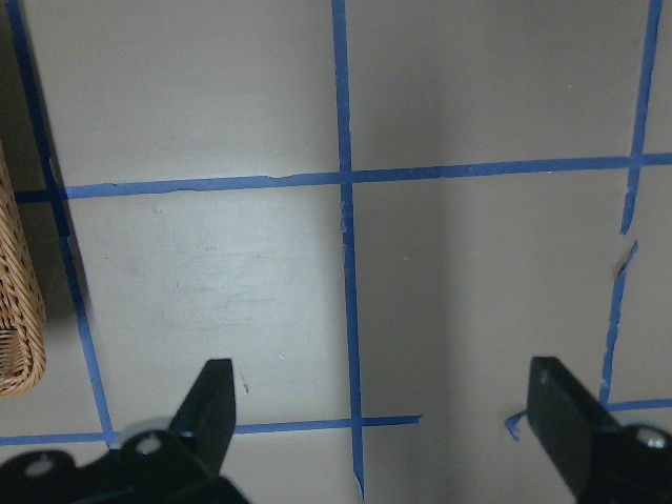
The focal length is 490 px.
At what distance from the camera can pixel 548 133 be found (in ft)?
1.273

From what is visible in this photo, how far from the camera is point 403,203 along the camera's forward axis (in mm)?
405

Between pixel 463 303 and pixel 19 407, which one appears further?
pixel 19 407

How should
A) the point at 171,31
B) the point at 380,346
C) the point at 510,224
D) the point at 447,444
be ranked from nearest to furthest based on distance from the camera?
1. the point at 171,31
2. the point at 510,224
3. the point at 380,346
4. the point at 447,444

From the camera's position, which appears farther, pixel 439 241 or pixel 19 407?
pixel 19 407

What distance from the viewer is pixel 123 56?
36.8cm

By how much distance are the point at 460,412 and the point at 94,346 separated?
34.2cm

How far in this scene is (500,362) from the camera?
452 mm

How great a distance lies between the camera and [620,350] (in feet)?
1.474

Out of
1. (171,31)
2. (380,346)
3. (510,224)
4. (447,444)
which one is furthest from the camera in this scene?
(447,444)

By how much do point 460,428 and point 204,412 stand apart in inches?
16.19

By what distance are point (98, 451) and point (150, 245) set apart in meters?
0.221

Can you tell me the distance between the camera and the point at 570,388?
0.397ft

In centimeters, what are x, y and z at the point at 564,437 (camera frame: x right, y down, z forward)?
(5.6, 4.6, 12.0)

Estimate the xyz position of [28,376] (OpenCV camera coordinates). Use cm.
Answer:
(-23.5, 9.5, 38.0)

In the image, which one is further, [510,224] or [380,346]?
[380,346]

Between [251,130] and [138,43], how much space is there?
10.2 cm

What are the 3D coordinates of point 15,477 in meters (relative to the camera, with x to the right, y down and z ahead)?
(-0.058, 0.041, 0.090)

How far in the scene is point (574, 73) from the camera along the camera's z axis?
37.4 centimetres

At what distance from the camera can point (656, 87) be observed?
37.8 centimetres

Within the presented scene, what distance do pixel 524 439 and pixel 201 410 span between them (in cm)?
44.8

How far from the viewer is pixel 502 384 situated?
459 millimetres

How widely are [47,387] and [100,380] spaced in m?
0.050
